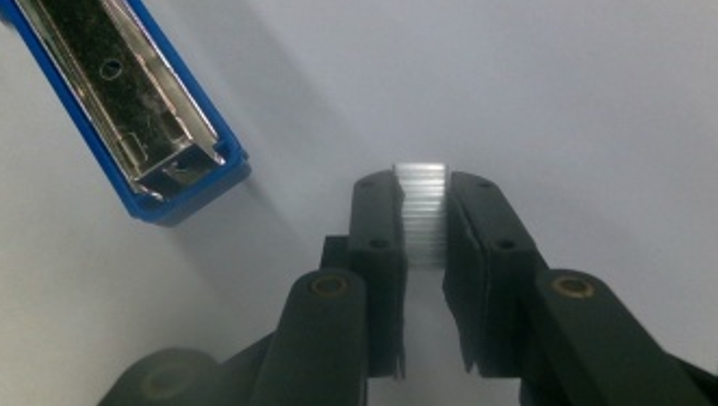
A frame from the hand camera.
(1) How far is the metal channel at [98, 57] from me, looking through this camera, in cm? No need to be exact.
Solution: 10 cm
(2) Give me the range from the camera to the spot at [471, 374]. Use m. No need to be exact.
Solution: 0.12 m
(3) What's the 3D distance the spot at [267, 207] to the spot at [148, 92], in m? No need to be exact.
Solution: 0.04 m
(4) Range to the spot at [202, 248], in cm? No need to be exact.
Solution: 13 cm
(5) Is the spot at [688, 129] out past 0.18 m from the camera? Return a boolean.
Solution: False
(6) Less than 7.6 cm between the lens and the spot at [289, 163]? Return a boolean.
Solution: False
